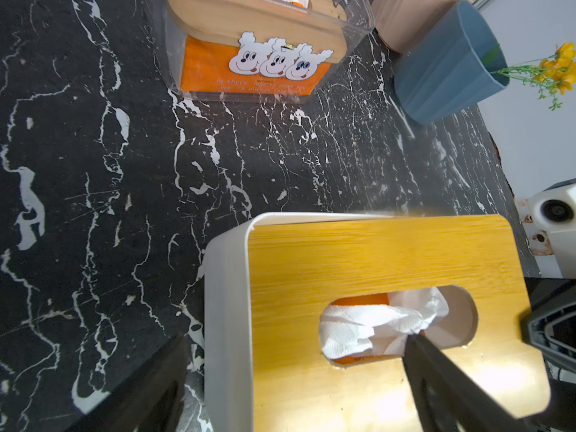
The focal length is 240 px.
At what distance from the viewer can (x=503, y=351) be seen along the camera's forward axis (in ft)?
0.54

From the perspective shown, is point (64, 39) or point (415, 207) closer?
point (64, 39)

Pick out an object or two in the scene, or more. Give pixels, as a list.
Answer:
- box wall [223,299]

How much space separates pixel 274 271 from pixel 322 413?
0.07 meters

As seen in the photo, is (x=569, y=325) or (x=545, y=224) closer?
(x=569, y=325)

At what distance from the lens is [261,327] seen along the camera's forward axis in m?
0.12

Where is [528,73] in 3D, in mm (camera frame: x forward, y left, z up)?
(344, -367, 203)

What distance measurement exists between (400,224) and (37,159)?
0.812 ft

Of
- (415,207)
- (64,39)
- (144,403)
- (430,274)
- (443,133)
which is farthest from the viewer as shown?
(443,133)

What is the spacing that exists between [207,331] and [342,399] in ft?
0.34

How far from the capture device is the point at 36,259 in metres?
0.16

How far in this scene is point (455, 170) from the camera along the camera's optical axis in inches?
17.47

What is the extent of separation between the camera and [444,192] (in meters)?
0.40

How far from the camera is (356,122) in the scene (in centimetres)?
33.5

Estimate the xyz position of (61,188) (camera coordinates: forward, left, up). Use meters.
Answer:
(0.172, 0.154, 0.017)

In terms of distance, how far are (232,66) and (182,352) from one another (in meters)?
0.20

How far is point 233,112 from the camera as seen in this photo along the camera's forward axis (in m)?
0.25

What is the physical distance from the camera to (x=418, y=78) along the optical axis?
0.36 m
